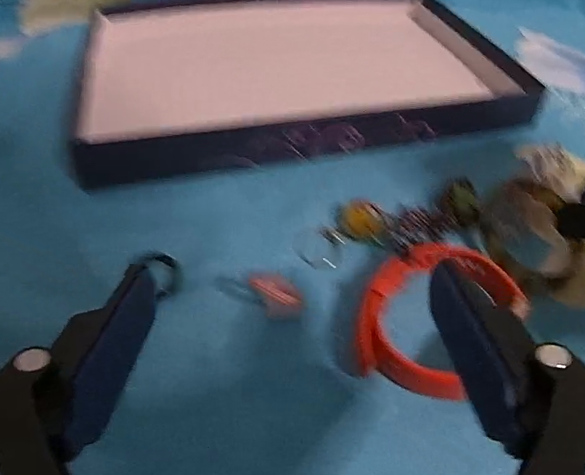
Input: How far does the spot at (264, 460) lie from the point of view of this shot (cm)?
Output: Approximately 14.1 centimetres.
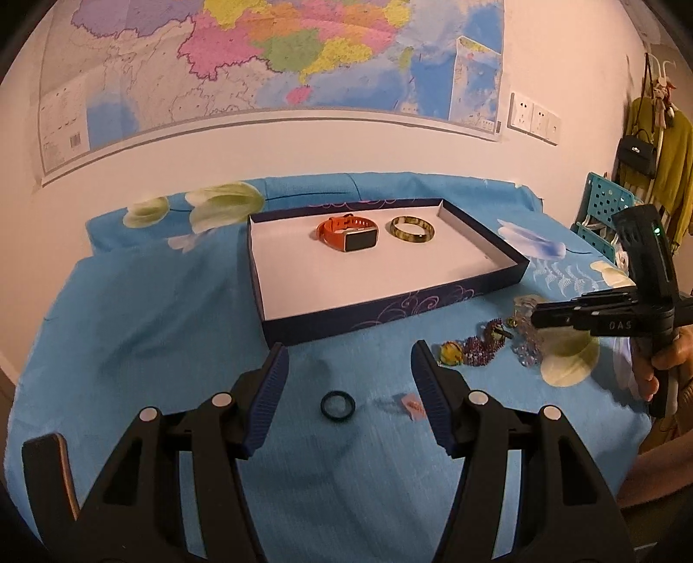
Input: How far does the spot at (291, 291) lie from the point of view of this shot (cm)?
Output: Approximately 24.3 centimetres.
